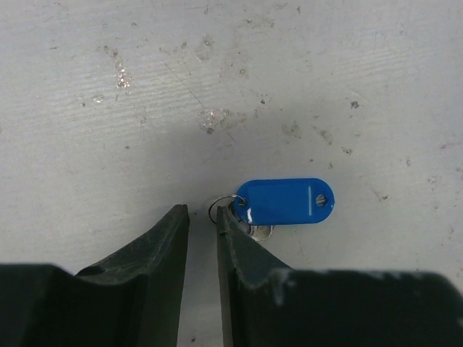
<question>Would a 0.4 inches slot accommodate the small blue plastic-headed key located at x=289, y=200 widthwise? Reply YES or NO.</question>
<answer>NO</answer>
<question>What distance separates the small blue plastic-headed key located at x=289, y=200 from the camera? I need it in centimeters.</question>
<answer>About 14.9 centimeters</answer>
